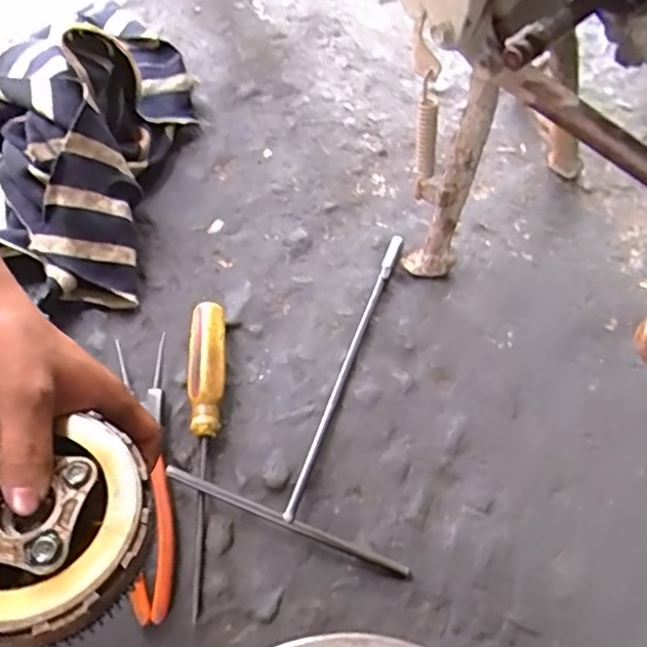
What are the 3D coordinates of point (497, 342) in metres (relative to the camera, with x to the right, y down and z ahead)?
(0.159, 0.018, 0.537)

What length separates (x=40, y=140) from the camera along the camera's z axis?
515 mm

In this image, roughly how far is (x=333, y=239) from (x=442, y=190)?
133mm

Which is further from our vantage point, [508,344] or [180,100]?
[180,100]

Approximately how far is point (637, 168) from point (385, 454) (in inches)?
10.83

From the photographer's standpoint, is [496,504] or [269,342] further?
[269,342]

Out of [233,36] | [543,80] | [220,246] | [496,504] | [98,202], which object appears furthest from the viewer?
[233,36]

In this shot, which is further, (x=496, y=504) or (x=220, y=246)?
(x=220, y=246)

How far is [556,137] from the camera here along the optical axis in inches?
24.68

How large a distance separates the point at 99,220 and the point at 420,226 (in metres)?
0.306

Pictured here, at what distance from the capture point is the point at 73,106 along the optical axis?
51.1 cm

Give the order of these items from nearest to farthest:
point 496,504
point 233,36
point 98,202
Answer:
point 496,504
point 98,202
point 233,36

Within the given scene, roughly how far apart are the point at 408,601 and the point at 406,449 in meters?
0.116

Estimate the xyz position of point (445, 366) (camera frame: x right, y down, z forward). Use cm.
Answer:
(10.9, 3.9, 52.4)

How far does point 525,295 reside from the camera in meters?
0.560

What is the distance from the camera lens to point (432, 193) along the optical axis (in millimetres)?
510

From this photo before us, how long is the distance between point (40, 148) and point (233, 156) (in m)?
0.189

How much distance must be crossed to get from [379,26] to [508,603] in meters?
0.649

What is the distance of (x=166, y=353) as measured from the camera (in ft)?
1.699

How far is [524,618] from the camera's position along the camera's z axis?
427 millimetres

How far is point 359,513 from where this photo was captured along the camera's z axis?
46.3 centimetres

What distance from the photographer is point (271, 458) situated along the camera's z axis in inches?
18.72

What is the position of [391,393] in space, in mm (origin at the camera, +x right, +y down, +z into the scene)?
(58, 60, 505)
